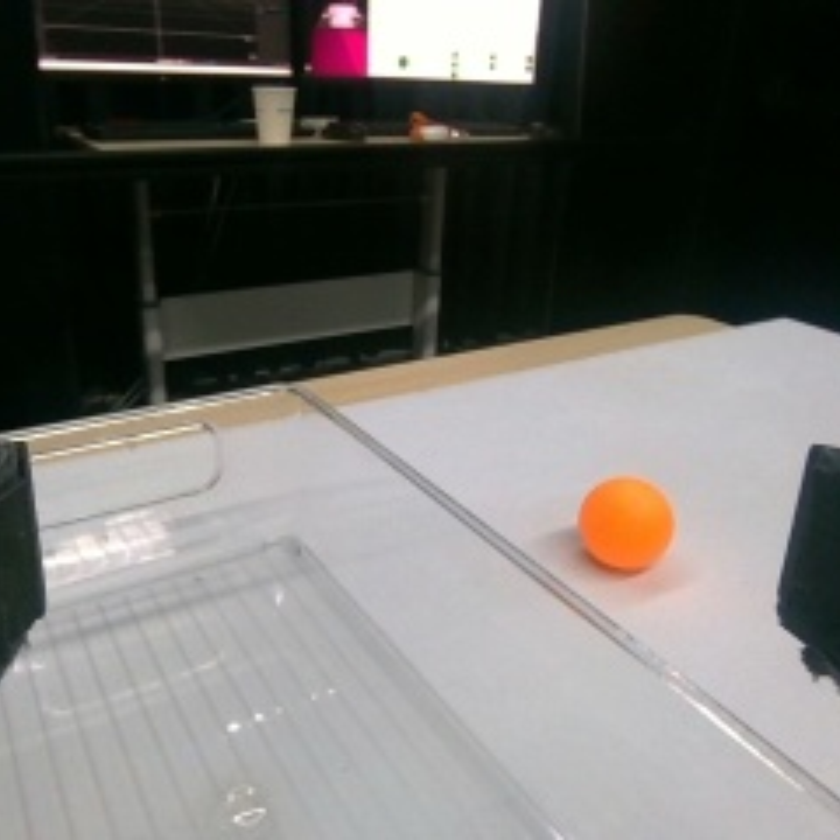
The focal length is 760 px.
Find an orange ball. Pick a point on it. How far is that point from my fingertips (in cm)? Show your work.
Where the fingertips would meet: at (407, 470), depth ≈ 11.4 cm
Orange ball: at (624, 509), depth ≈ 32.6 cm
Ahead = object depth - fingertip depth = 32.6 - 11.4 = 21.2 cm
Right of the fingertips ≈ 11.1 cm
Down from the fingertips ≈ 3.1 cm
Total distance = √(ahead² + right² + down²) = √(21.2² + 11.1² + 3.1²) = 24.1 cm
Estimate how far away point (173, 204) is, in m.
1.759
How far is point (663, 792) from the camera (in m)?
0.187
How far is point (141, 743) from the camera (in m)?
0.250
